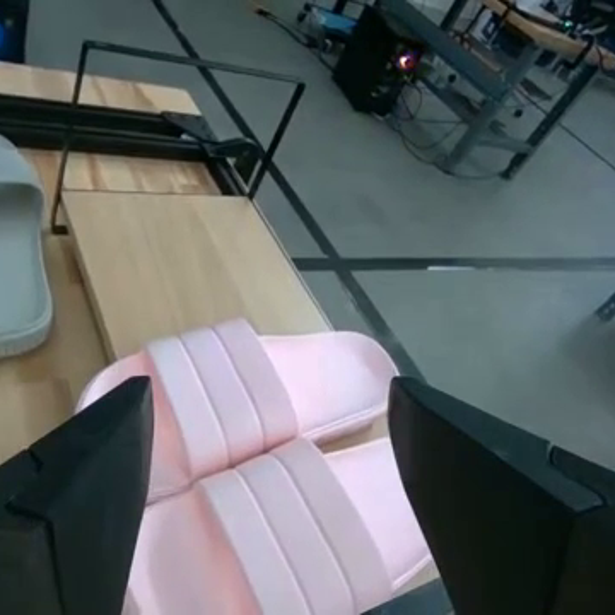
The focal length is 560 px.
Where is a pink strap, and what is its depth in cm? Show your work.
Location: (298, 535)
Opposite edges: (243, 566), (355, 509)
Apparent size = sqrt((355 - 243)^2 + (566 - 509)^2) = 126 px
Physical size ≈ 6.6 cm
Distance = focal length * physical size / apparent size = 560 * 6.6 / 126 = 29.3 cm
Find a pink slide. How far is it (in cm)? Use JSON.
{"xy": [253, 392], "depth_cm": 33.3}
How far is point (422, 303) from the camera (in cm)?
220.6
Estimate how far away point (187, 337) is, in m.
0.353
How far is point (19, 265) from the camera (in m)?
0.443
